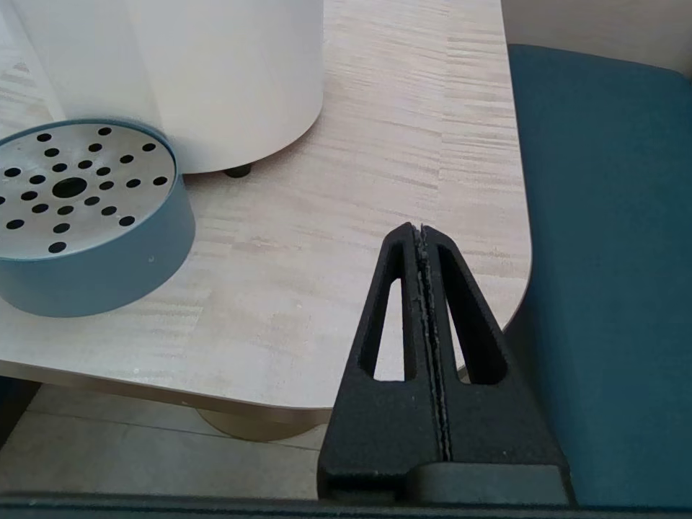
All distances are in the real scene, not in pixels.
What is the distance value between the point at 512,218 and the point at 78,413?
1.042m

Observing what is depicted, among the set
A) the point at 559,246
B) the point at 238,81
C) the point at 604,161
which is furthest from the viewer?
the point at 604,161

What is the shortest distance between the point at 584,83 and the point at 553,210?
0.491 meters

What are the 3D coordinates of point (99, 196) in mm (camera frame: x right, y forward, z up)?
(-135, 260, 34)

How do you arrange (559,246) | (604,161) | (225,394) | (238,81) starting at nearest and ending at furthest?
(225,394), (238,81), (559,246), (604,161)

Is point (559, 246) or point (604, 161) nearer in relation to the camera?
point (559, 246)

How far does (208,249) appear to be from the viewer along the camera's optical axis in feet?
0.998

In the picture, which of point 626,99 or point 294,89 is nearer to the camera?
point 294,89

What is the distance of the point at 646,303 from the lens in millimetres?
664

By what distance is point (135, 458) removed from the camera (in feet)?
3.146

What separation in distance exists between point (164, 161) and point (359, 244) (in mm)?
131

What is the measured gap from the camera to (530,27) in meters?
1.225

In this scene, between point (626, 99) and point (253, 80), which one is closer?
point (253, 80)

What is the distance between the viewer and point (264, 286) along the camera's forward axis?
287mm

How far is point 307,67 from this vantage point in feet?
1.089

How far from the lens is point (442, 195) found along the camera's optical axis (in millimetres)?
349

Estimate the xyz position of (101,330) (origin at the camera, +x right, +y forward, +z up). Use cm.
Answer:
(-13.6, 26.4, -4.0)

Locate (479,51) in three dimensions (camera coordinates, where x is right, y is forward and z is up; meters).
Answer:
(0.148, 0.503, 0.230)

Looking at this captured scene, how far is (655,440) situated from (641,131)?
707 mm

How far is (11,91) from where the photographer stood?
1.367ft

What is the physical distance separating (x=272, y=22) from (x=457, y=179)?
175 millimetres

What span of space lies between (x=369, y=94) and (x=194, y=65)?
19.8cm

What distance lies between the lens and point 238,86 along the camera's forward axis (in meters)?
0.294
